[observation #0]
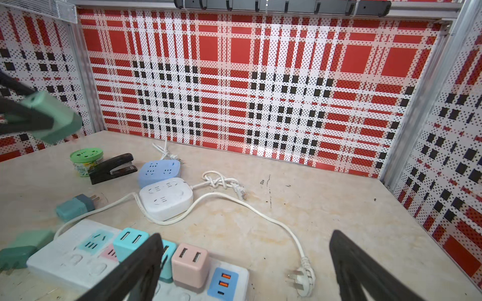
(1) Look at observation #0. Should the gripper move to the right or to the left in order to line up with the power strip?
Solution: left
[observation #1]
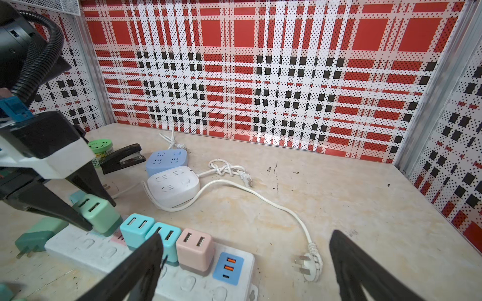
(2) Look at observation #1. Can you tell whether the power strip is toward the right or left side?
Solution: left
